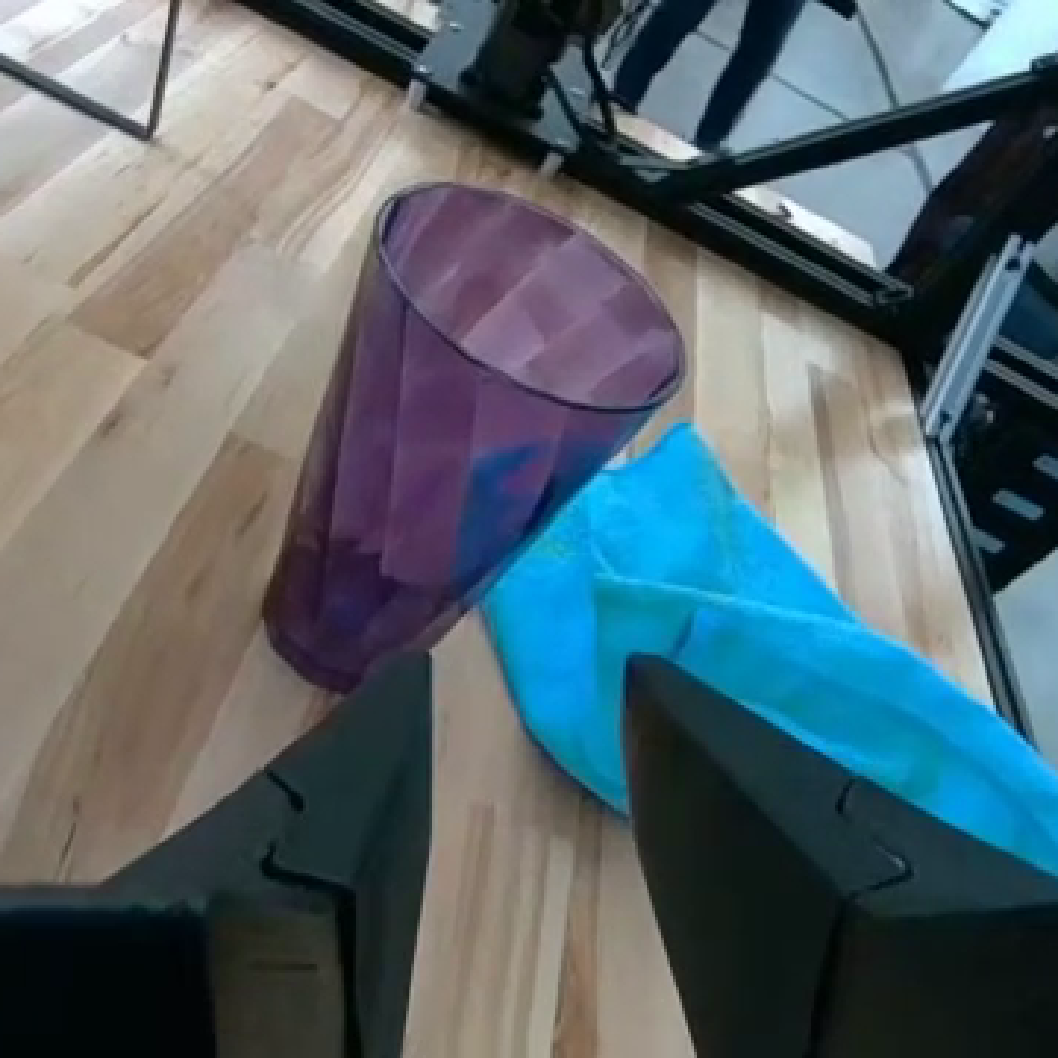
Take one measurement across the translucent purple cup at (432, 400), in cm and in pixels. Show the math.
Actual span ≈ 14.8 cm
Edges: (276, 566), (589, 235)
Span in pixels = √((589 - 276)² + (566 - 235)²) = 456 px
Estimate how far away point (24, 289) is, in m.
0.400
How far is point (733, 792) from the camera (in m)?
0.073
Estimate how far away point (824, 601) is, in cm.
46.6
